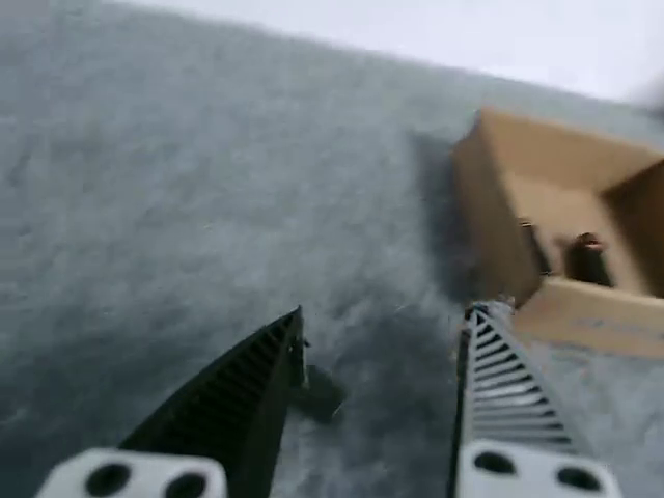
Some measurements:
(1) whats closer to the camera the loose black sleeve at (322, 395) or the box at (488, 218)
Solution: loose black sleeve
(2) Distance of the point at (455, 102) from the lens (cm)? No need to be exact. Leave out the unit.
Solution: 42
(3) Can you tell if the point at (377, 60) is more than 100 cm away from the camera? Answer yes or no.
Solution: no
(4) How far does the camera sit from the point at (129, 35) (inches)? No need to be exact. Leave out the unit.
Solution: 14
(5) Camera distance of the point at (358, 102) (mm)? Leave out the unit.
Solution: 383
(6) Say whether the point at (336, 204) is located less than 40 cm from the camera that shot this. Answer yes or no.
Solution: yes
